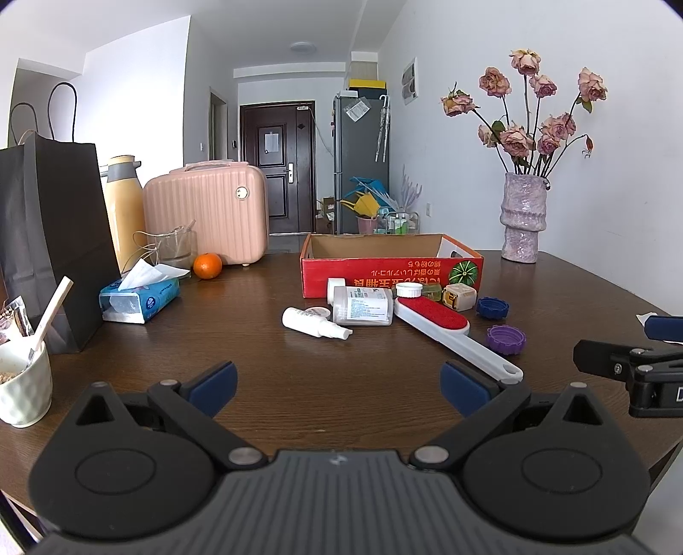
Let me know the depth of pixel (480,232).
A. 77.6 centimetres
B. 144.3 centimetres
B. 144.3 centimetres
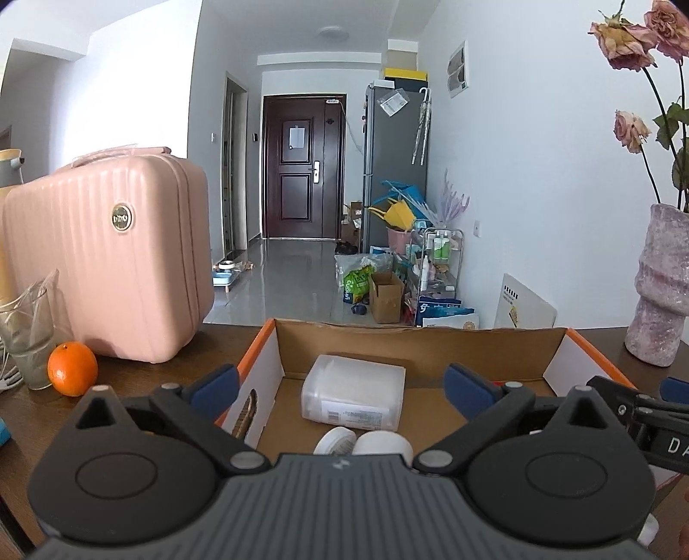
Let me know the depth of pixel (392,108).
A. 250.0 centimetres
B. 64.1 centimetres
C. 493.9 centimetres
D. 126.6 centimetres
A. 250.0 centimetres
